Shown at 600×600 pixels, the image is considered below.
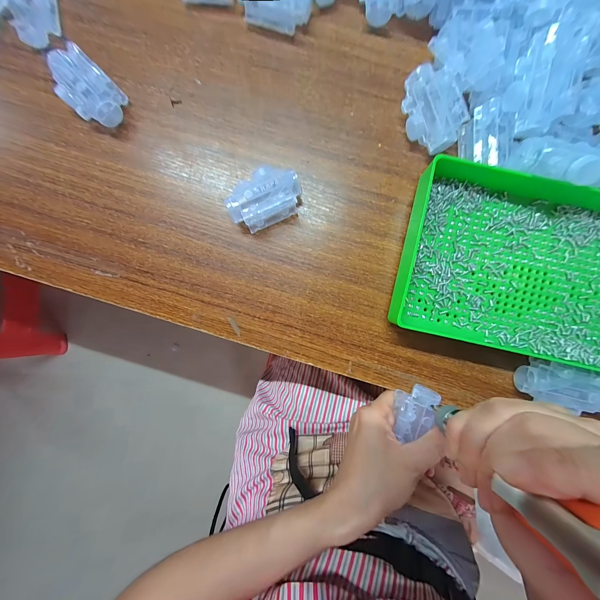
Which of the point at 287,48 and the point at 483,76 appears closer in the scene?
the point at 483,76

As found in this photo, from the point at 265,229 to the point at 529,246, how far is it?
24.7 centimetres

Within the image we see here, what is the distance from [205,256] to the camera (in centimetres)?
25.9

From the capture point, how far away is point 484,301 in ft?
0.787

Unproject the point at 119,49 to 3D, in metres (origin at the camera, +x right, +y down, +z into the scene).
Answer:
(-0.182, -0.254, 0.262)

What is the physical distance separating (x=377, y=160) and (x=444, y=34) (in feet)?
0.374

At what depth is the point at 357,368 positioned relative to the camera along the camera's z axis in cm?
25.6

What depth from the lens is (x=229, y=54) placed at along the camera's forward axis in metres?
0.258

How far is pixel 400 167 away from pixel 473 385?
0.225 m

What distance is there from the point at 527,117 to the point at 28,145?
18.25 inches

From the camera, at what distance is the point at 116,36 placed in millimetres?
262

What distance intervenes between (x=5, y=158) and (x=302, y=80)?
0.308m

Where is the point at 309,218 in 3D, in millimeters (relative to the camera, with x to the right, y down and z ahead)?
(10, -81, 258)

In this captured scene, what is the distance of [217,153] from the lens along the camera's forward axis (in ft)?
0.846

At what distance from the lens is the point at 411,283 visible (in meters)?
0.244

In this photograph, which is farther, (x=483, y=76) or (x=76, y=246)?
(x=76, y=246)

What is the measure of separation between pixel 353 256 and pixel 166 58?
272mm

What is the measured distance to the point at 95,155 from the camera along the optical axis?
0.259m

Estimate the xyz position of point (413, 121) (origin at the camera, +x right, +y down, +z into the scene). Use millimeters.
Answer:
(104, -164, 238)

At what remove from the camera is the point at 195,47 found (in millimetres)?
260
